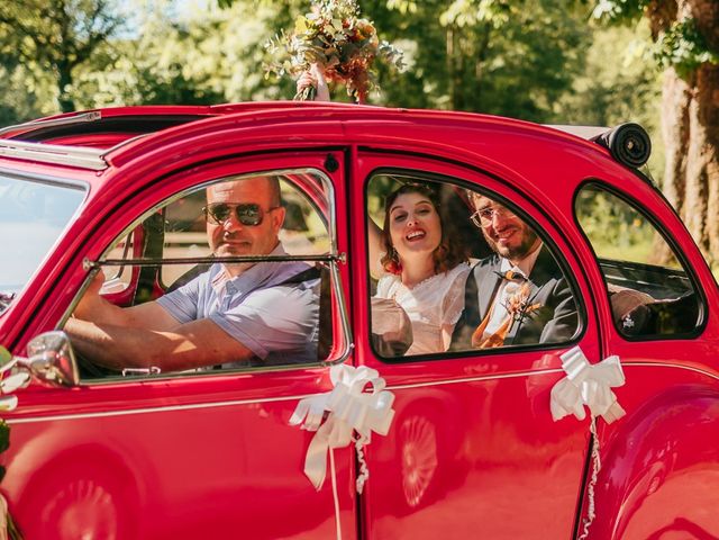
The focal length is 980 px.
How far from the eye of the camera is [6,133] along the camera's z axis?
135 inches

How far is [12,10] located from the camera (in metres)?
22.8

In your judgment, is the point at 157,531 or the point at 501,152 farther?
the point at 501,152

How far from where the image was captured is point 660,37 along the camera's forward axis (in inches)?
415

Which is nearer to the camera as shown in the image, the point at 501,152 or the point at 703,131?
the point at 501,152

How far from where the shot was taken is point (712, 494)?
10.6 ft

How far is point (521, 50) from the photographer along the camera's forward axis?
25859mm

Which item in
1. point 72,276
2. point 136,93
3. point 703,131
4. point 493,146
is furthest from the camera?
point 136,93

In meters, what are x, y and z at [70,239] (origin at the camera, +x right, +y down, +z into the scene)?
(-0.74, -0.08, 2.53)

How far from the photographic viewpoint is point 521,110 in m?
26.5

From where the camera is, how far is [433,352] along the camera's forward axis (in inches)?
118

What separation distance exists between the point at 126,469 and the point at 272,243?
2.69 feet

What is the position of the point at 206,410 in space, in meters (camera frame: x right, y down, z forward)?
(-0.41, 0.37, 2.61)

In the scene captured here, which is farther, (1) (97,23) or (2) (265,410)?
(1) (97,23)

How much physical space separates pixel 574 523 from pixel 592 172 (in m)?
1.13

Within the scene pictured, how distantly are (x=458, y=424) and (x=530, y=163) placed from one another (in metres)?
0.85

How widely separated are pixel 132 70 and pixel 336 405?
20.8 meters

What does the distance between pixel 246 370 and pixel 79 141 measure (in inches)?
51.0

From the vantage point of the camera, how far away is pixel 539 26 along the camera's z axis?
26297mm

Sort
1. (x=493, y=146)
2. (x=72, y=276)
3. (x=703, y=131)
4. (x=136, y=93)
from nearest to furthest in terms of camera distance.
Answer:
1. (x=72, y=276)
2. (x=493, y=146)
3. (x=703, y=131)
4. (x=136, y=93)

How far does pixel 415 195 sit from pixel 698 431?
1.18 m

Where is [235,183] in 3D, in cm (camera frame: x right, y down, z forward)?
(-35, -24, 280)

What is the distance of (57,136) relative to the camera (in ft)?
11.5
